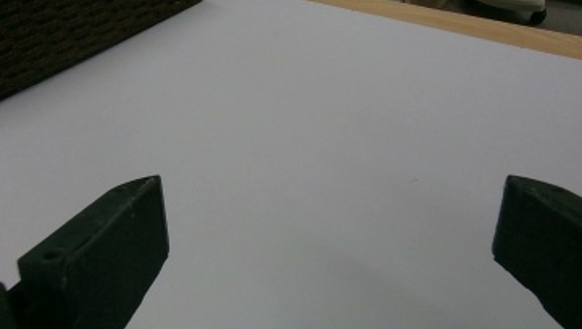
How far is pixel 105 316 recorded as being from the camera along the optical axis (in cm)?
6.9

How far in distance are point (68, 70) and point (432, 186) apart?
416mm

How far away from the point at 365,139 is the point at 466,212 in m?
0.093

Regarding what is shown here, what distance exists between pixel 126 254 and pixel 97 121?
302 mm

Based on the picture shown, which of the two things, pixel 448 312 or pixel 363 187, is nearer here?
pixel 448 312

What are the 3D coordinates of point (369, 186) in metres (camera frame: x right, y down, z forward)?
(0.056, 0.015, 0.245)

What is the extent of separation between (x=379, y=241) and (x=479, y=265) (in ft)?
0.186

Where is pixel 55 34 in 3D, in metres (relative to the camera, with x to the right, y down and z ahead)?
(-0.258, -0.143, 0.387)

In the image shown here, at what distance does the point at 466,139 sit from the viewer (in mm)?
266

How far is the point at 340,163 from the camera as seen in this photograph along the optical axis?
26.2 cm

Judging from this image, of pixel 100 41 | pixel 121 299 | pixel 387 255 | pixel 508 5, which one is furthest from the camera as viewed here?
pixel 508 5

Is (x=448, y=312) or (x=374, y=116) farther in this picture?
(x=374, y=116)

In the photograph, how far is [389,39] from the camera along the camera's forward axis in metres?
0.386

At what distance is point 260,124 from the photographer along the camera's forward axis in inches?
12.01

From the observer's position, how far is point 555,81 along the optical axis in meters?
0.305

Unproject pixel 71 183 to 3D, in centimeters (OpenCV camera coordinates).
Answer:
(-17.3, 1.5, 27.8)

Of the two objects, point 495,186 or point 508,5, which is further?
point 508,5

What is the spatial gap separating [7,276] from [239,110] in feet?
0.670

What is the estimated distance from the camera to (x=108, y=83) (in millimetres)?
381

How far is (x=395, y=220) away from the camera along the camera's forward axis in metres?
0.223

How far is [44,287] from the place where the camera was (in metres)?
0.059

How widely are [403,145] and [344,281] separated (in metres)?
0.122

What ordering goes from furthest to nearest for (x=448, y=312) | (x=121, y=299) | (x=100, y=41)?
(x=100, y=41), (x=448, y=312), (x=121, y=299)
